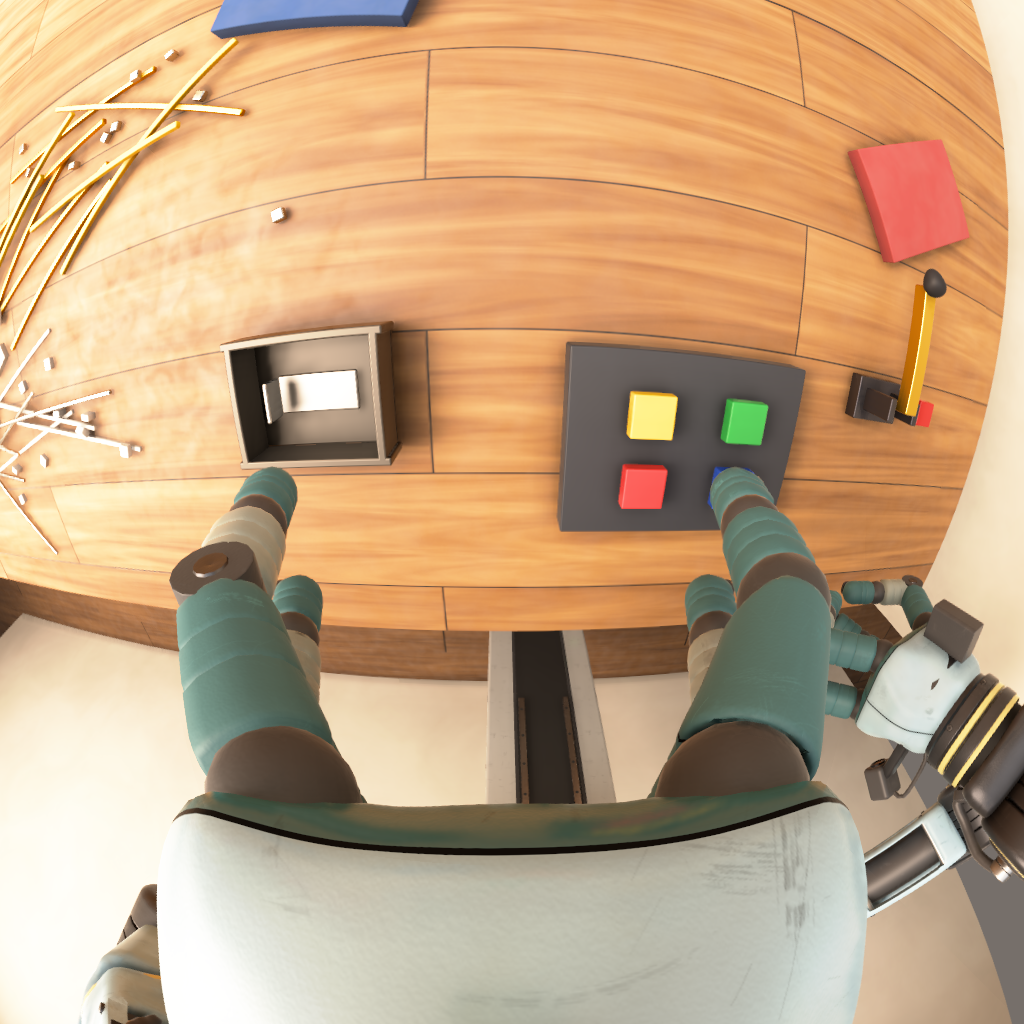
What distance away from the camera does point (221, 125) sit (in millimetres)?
257

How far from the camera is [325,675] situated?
1.616 m

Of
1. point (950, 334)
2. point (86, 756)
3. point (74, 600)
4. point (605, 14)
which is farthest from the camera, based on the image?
point (74, 600)

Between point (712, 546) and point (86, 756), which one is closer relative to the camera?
point (712, 546)

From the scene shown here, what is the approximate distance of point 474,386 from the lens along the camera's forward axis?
1.315ft

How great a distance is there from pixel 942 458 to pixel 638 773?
1265 millimetres

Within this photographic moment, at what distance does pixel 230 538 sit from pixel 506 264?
353 millimetres

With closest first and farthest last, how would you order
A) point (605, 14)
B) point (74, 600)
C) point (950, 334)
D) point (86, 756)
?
point (605, 14)
point (950, 334)
point (86, 756)
point (74, 600)

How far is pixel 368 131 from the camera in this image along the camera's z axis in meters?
0.282

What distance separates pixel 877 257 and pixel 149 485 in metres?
0.898

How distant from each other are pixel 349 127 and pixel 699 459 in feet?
1.489

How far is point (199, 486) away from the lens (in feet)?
1.442

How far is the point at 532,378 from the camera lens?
39.8 cm

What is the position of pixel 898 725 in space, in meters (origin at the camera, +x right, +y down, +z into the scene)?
(0.199, 0.110, 0.153)

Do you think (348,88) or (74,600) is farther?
(74,600)

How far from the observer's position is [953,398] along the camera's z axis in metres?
0.391

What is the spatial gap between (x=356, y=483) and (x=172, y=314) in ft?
0.925

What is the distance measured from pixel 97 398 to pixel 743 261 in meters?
0.740

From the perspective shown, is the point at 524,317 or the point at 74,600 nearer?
the point at 524,317

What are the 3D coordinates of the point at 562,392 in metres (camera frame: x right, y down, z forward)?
(0.047, -0.110, 0.405)

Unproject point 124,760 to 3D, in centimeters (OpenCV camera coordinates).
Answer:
(-146.3, 93.8, 106.3)

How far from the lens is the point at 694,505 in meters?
0.429

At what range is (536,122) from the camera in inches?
11.23
